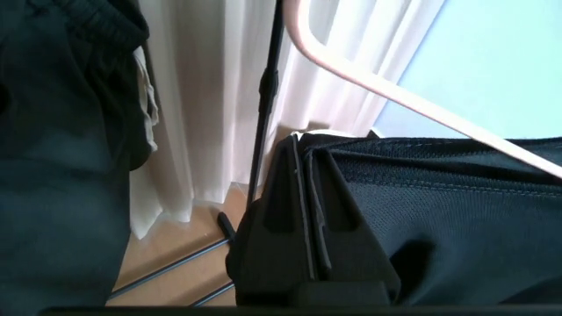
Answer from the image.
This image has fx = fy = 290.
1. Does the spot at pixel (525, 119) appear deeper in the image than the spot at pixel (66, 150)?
yep
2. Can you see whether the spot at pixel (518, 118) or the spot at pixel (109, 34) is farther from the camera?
the spot at pixel (518, 118)
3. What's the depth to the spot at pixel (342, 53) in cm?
100.7cm
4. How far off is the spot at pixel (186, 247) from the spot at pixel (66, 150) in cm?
95.2cm
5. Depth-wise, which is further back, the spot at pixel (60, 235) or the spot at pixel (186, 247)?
the spot at pixel (186, 247)
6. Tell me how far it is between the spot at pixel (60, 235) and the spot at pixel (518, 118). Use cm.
133.5cm
